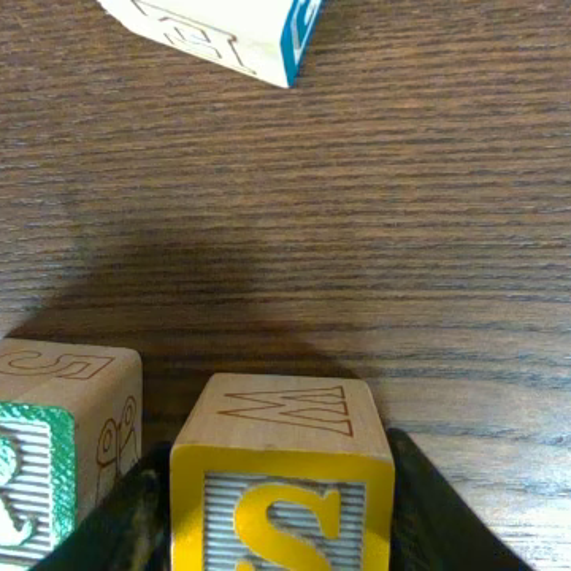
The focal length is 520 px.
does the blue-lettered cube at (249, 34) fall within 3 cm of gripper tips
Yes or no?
No
